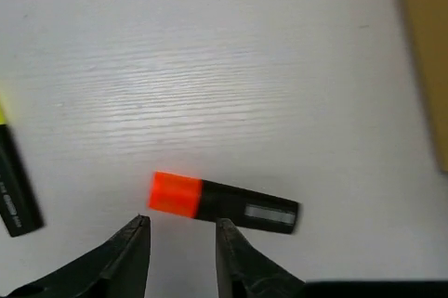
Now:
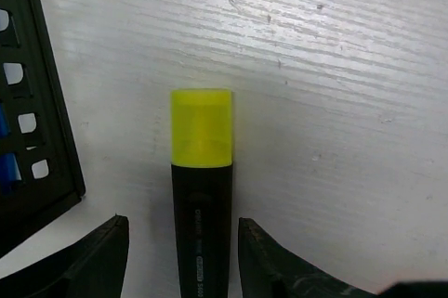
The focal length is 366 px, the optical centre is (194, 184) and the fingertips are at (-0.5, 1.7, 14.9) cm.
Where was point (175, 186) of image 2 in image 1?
out of view
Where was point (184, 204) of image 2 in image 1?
out of view
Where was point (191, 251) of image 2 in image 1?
out of view
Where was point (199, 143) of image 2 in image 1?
out of view
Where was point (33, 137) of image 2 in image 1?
out of view
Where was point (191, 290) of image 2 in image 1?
[10, 223]
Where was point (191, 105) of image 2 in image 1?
out of view
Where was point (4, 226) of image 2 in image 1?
out of view
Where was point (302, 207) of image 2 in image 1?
[65, 141]
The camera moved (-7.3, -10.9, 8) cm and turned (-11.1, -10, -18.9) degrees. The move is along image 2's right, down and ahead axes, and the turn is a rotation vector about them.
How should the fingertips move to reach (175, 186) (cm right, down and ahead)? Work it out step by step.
Same point in image 1: out of view, so can't triangulate
Estimated depth ≈ 16.4 cm
Right of the camera = (x - centre x) * depth / focal length = (175 - 194) * 16.4 / 366 = -0.9 cm
Down from the camera = (y - centre y) * depth / focal length = (186 - 184) * 16.4 / 366 = 0.1 cm
Offset = (right, down, depth) - fingertips = (-0.9, 0.1, 16.4) - (-0.5, 1.7, 14.9) = (-0.4, -1.6, 1.5) cm
Is that point where the fingertips would close? no
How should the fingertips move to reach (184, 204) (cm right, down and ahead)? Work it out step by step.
Same point in image 1: out of view, so can't triangulate
Estimated depth ≈ 16.4 cm
Right of the camera = (x - centre x) * depth / focal length = (184 - 194) * 16.4 / 366 = -0.4 cm
Down from the camera = (y - centre y) * depth / focal length = (204 - 184) * 16.4 / 366 = 0.9 cm
Offset = (right, down, depth) - fingertips = (-0.4, 0.9, 16.4) - (-0.5, 1.7, 14.9) = (0.1, -0.8, 1.5) cm
Is that point where the fingertips would close? no
